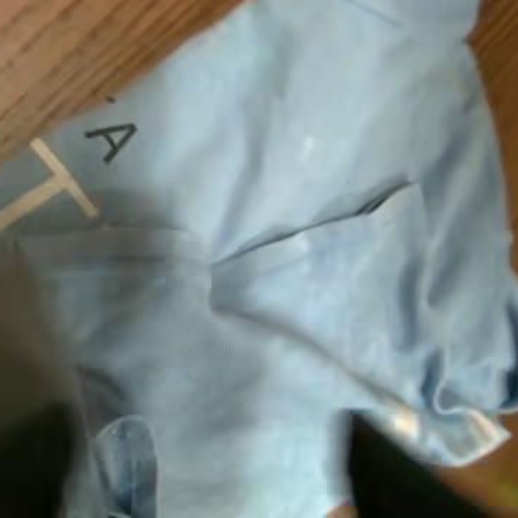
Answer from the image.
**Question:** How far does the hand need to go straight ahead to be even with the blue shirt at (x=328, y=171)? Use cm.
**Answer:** 9.8

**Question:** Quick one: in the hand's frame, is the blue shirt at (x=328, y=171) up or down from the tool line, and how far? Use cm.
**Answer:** up by 2.6

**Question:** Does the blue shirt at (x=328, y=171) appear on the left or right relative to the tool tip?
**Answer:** right

